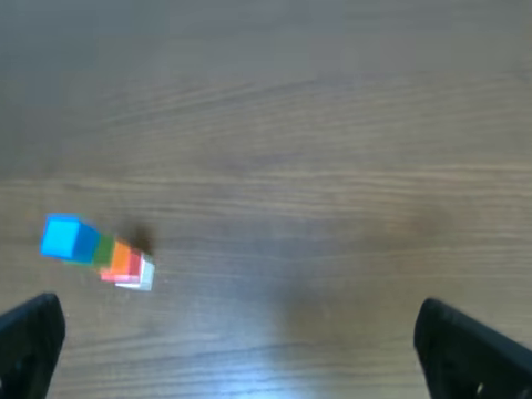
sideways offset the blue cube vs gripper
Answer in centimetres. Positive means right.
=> -11.9
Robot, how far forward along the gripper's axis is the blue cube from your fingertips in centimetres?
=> 13.8
